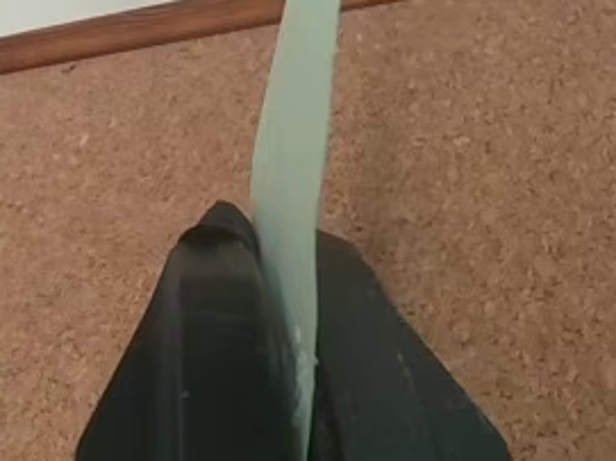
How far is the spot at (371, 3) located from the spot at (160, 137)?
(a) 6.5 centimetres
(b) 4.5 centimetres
a
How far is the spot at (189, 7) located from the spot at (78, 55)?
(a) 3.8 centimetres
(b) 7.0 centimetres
a
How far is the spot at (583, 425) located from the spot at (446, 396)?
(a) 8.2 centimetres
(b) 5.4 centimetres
a
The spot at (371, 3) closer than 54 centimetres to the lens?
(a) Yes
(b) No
a
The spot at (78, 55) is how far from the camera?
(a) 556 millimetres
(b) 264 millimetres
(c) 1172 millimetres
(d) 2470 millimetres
b
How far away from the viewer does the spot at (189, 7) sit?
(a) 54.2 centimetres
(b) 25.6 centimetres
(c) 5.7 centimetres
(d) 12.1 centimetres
b
